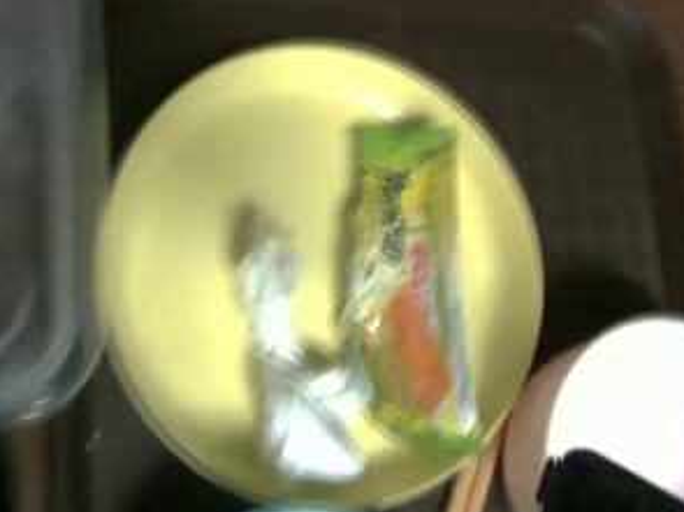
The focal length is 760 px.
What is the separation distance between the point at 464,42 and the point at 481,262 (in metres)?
0.109

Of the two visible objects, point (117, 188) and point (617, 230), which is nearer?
point (117, 188)

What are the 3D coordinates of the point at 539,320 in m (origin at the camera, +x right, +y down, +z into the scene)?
(0.080, 0.027, 0.332)

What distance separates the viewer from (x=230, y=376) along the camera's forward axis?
298 millimetres

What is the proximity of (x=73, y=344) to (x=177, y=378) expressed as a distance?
4.29 inches

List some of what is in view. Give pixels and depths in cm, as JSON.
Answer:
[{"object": "crumpled white scrap", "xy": [286, 364], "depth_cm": 29.6}, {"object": "plate", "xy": [172, 274], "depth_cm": 29.4}]

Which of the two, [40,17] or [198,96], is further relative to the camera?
[198,96]

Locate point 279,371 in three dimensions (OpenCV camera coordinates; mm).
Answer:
(-25, 44, 292)

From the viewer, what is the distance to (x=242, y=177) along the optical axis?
1.020 feet

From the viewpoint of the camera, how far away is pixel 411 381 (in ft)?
1.014

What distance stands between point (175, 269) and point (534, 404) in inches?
6.03

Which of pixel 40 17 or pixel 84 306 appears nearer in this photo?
pixel 84 306

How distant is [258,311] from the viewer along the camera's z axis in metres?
0.294

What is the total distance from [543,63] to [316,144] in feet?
0.439

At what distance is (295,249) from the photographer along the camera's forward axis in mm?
318

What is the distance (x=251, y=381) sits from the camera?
0.989 feet

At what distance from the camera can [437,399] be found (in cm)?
31.1

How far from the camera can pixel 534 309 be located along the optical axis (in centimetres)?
33.4
